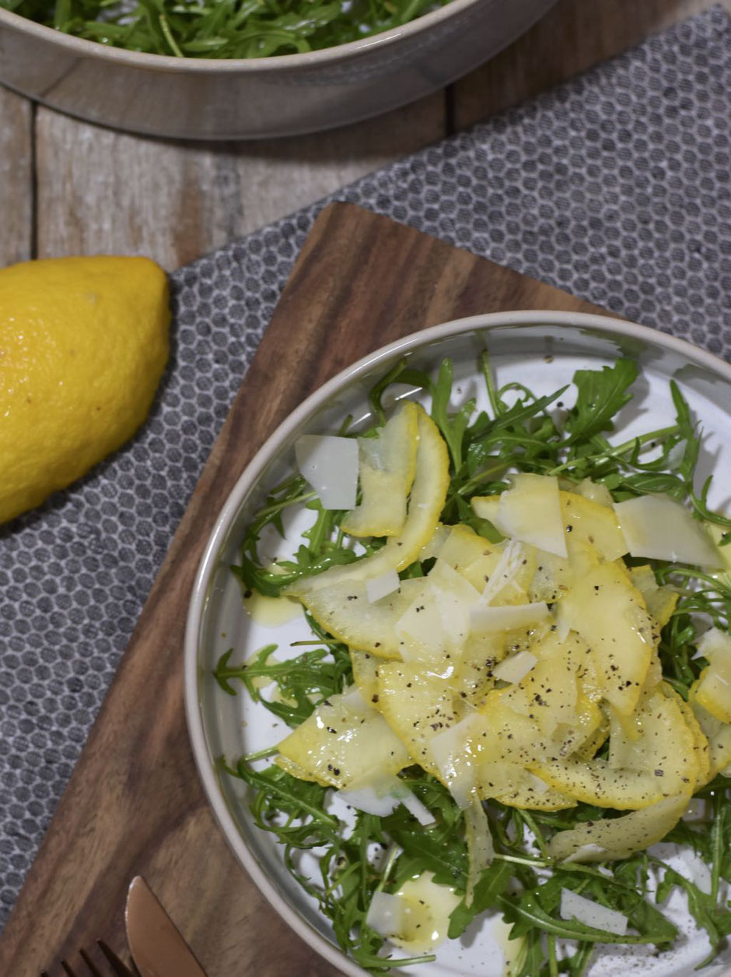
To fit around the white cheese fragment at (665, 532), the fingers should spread 18 mm.
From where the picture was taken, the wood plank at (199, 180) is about 526 mm away.
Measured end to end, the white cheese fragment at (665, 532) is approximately 35 mm.
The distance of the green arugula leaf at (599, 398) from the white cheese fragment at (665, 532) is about 44 mm.
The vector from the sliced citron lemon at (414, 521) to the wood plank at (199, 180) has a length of 148 mm.
